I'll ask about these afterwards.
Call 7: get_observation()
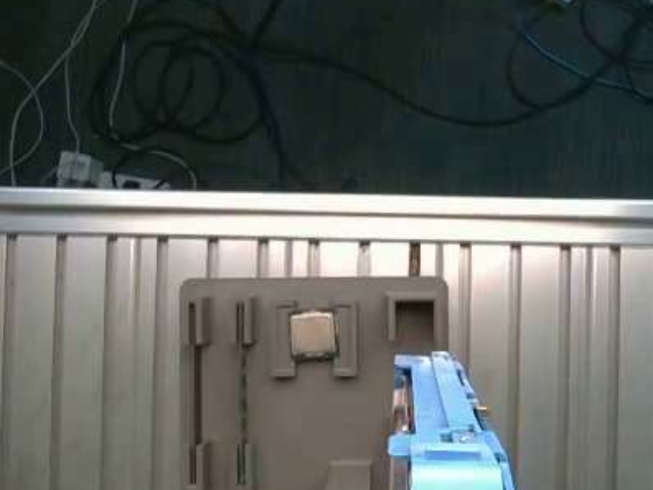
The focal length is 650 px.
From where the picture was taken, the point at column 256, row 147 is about 4.6 feet away.
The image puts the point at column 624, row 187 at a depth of 4.3 feet.
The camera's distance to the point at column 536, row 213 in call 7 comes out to 1.7 feet.
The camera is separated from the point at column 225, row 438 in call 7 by 1.6 feet.
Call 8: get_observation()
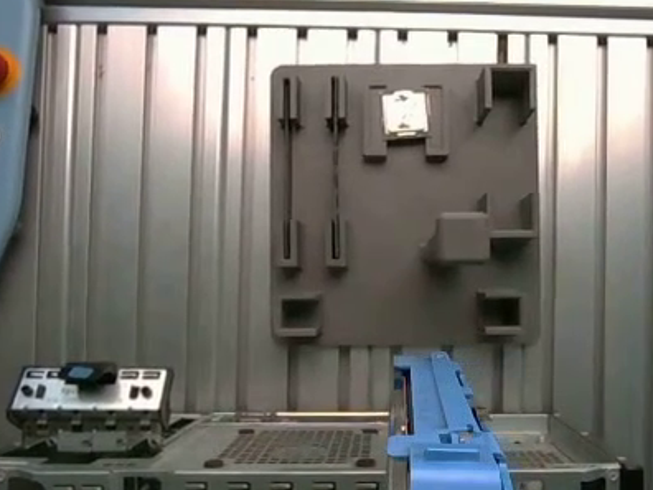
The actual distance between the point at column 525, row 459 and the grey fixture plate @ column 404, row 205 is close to 0.7 feet.
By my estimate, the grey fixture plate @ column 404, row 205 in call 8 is 1.7 feet from the camera.
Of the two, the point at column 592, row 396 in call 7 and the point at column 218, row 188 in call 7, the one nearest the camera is the point at column 592, row 396 in call 7.
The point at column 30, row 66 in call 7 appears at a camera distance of 4.7 feet.
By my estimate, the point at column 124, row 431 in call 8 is 1.3 feet from the camera.
